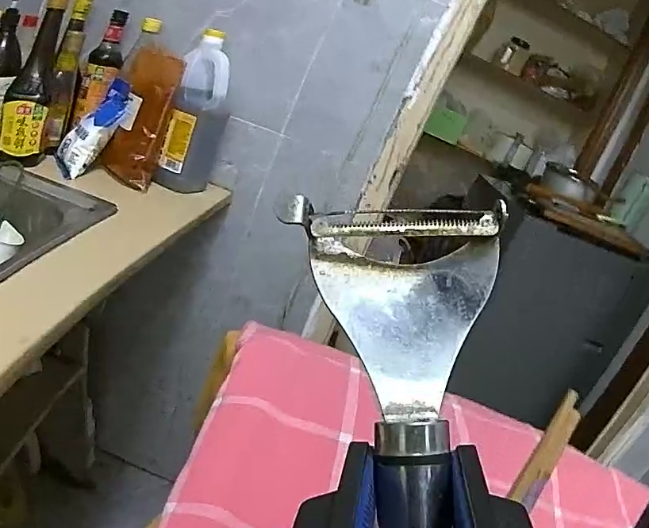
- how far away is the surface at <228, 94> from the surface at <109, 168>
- About 22.5 cm.
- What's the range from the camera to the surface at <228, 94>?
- About 77.4 cm.
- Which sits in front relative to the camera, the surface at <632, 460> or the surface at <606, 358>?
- The surface at <632, 460>.
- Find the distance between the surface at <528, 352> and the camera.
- About 124.1 cm.
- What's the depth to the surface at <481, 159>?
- About 197.8 cm.
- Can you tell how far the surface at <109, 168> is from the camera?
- About 70.7 cm.
